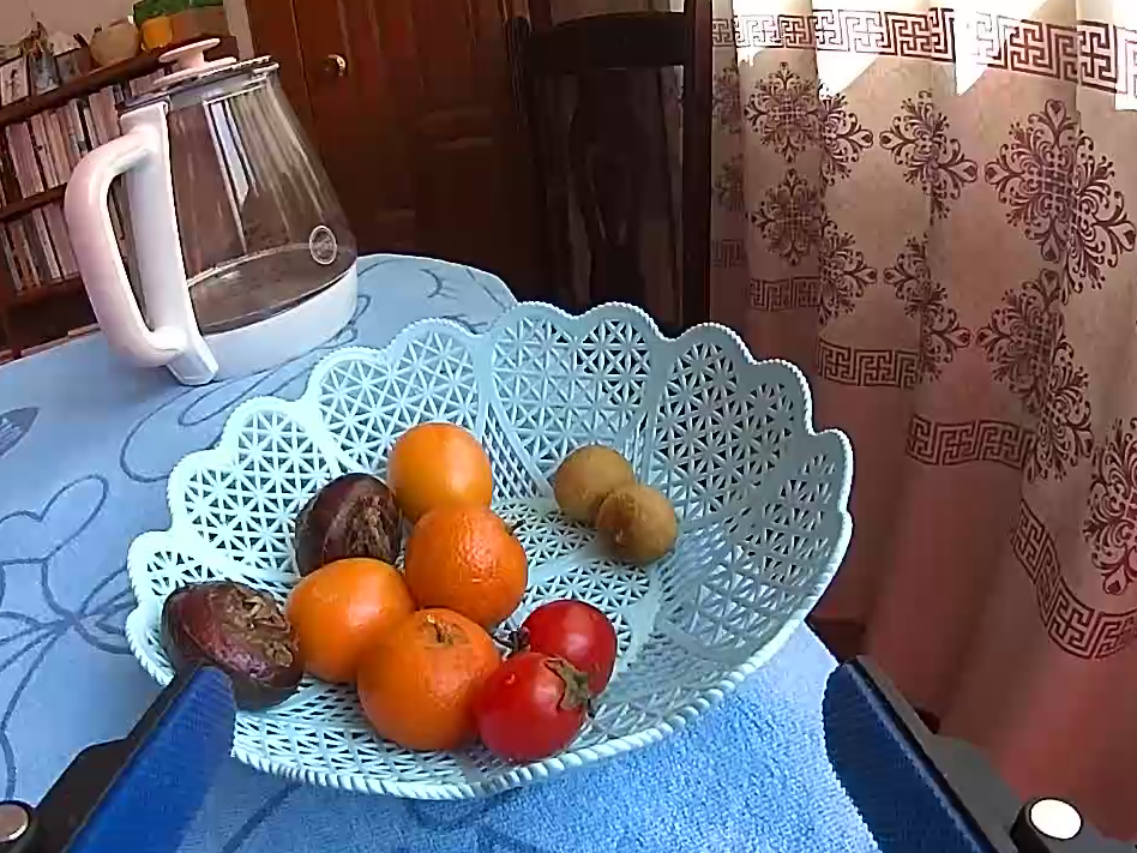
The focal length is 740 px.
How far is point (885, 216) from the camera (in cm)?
71.6
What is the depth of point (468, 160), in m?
1.902
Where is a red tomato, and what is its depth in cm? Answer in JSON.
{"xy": [566, 629], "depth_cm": 18.9}
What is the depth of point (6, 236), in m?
1.661
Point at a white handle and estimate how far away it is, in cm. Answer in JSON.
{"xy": [140, 152], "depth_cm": 34.3}
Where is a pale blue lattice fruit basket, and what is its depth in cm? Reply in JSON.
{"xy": [713, 424], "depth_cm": 25.5}
